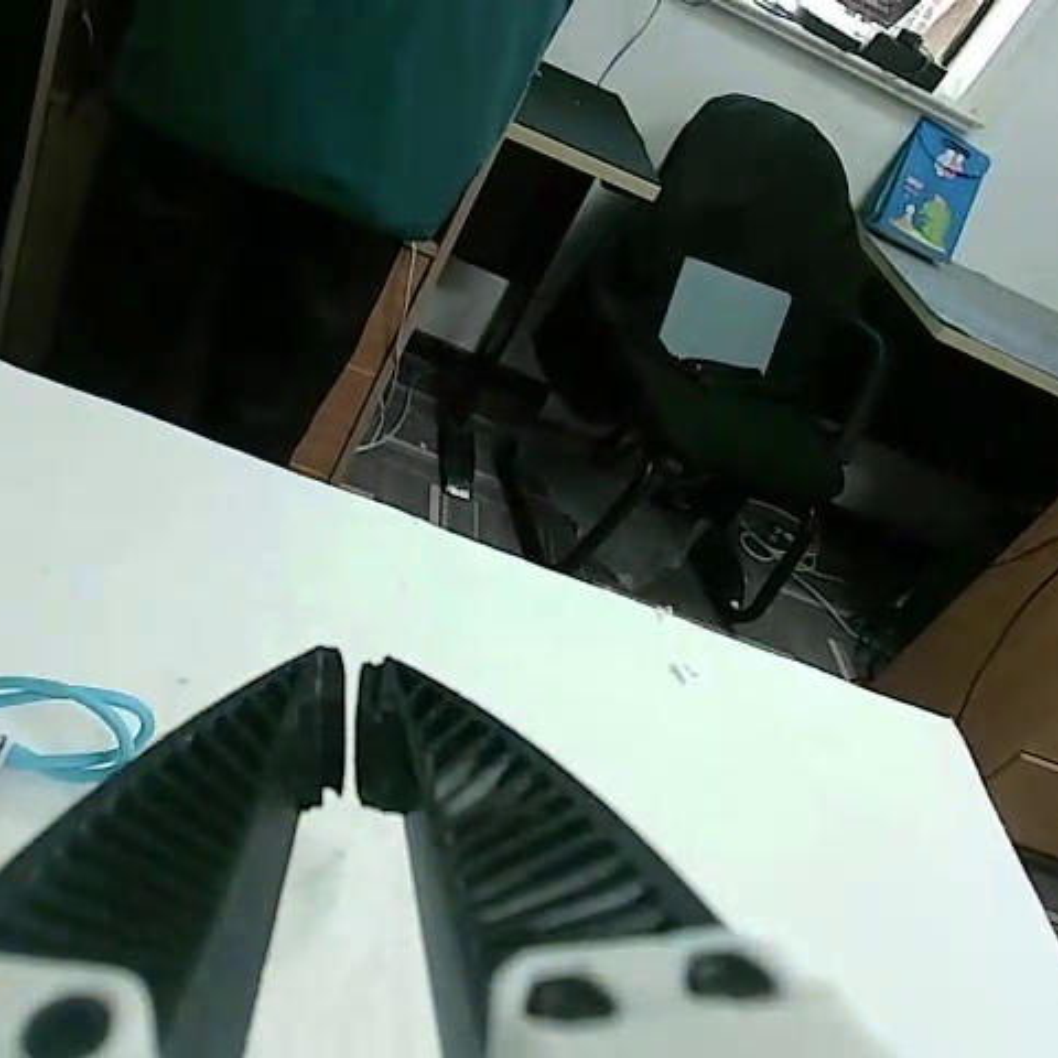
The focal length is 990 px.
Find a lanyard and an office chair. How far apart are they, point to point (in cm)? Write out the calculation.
Lanyard: at (51, 763), depth ≈ 39.5 cm
Office chair: at (754, 188), depth ≈ 224.1 cm
Difference across the image ≈ 126.3 cm
Depth difference = 224.1 - 39.5 = 184.6 cm
Distance = sqrt(difference across the image^2 + depth difference^2) = sqrt(126.3^2 + 184.6^2) = 223.7 cm
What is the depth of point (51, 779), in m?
0.391
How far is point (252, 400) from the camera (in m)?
1.343
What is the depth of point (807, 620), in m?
2.582
